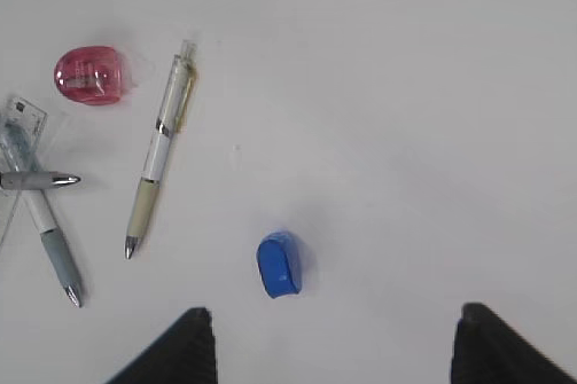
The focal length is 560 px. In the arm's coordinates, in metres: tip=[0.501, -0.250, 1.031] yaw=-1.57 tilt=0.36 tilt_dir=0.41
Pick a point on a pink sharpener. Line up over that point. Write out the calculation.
Pink sharpener: at (88, 72)
Spot straight below the gripper: (379, 205)
Error right in the picture ≈ -0.188 m
Error up in the picture ≈ 0.085 m
Picture right, in the arm's axes = (cos(yaw), sin(yaw)) = (cos(-1.57), sin(-1.57)) = (0.001, -1.000)
Picture up, in the arm's axes = (-sin(yaw), cos(yaw)) = (1.000, 0.001)
Move = error right · picture right + error up · picture up = -0.188 · (0.001, -1.000) + 0.085 · (1.000, 0.001) = (0.085, 0.188) m
New position = tip + move = (0.501, -0.250) + (0.085, 0.188) = (0.586, -0.062) m
Distance to move = √(0.085² + 0.188²) = 0.206 m
Lined up to begin with (within 0.02 m)? 0.206 ≥ 0.02, so no
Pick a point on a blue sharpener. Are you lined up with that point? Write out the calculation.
Blue sharpener: at (279, 266)
Spot straight below the gripper: (379, 205)
Error right in the picture ≈ -0.058 m
Error up in the picture ≈ -0.033 m
Picture right, in the arm's axes = (cos(yaw), sin(yaw)) = (cos(-1.57), sin(-1.57)) = (0.001, -1.000)
Picture up, in the arm's axes = (-sin(yaw), cos(yaw)) = (1.000, 0.001)
Move = error right · picture right + error up · picture up = -0.058 · (0.001, -1.000) + (-0.033) · (1.000, 0.001) = (-0.033, 0.058) m
New position = tip + move = (0.501, -0.250) + (-0.033, 0.058) = (0.468, -0.192) m
Distance to move = √((-0.033)² + 0.058²) = 0.067 m
Lined up (within 0.02 m)? 0.067 ≥ 0.02, so no
